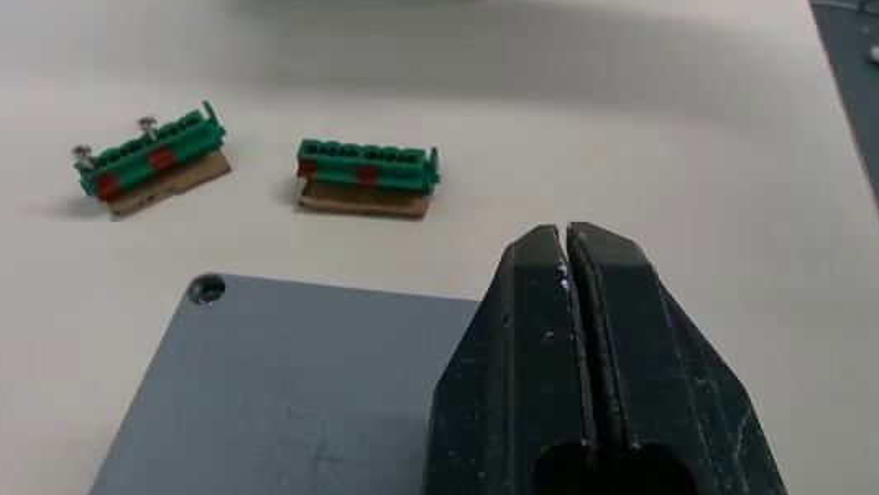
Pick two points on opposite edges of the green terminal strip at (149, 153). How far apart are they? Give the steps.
True size ≈ 4.9 cm
Edge pixels: (81, 185), (217, 123)
Apparent size = √((217 - 81)² + (185 - 123)²) = 149 px
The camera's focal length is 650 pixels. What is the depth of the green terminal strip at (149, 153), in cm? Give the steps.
Depth = focal length · true size / apparent size = 650 · 4.9 / 149 = 21.4 cm
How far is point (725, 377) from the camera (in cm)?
6.5
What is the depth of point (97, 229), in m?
0.22
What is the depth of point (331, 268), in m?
0.21
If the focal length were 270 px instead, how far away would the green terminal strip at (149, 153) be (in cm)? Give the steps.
Depth = focal length · true size / apparent size = 270 · 4.9 / 149 = 8.9 cm
